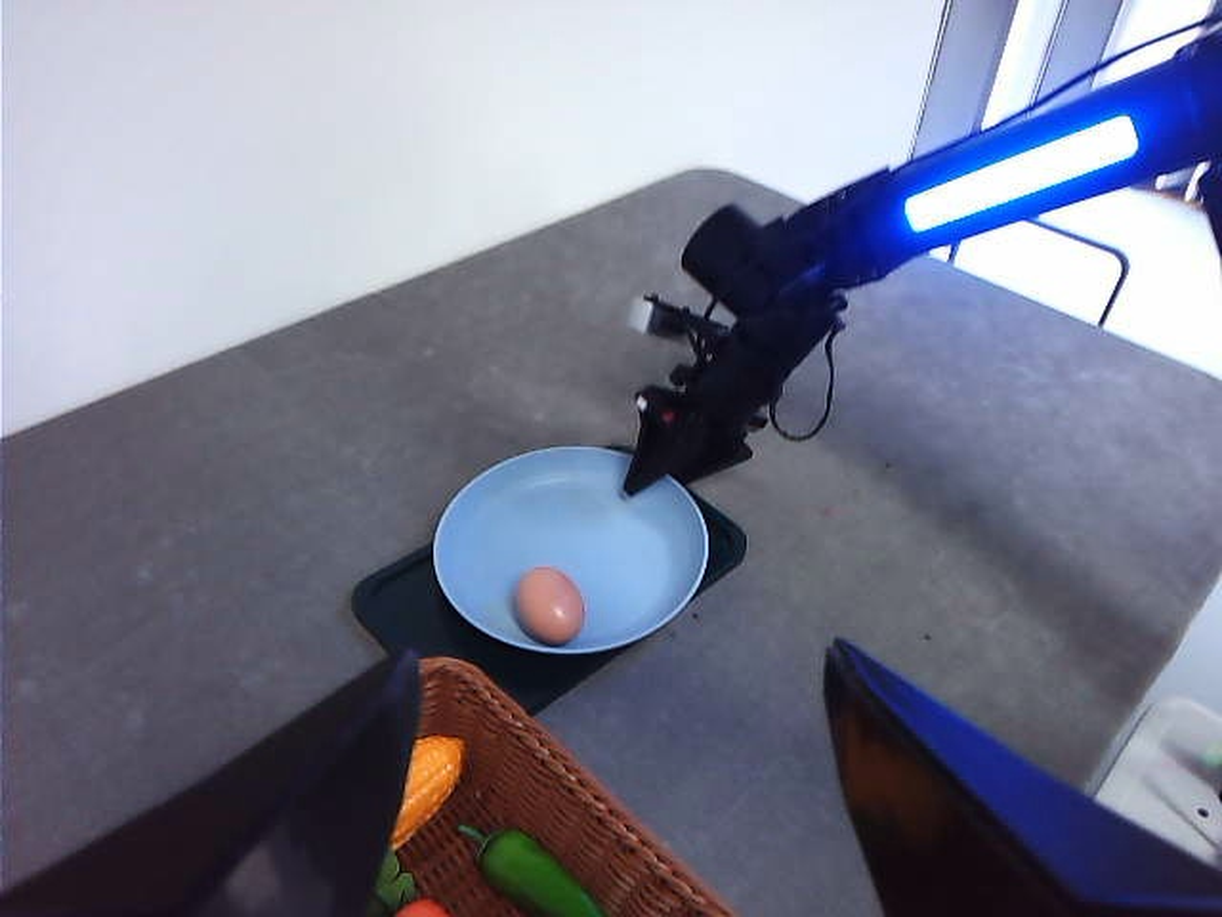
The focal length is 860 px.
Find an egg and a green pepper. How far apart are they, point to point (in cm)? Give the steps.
Egg: at (548, 600), depth ≈ 59.2 cm
Green pepper: at (516, 864), depth ≈ 44.8 cm
Gap in the image plane ≈ 11.1 cm
Depth gap = 59.2 - 44.8 = 14.4 cm
Distance = √(gap in the image plane² + depth gap²) = √(11.1² + 14.4²) = 18.2 cm
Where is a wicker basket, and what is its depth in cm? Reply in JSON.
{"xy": [524, 782], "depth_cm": 48.8}
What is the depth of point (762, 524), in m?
0.71
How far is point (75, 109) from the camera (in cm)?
66.5
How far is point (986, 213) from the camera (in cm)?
48.1
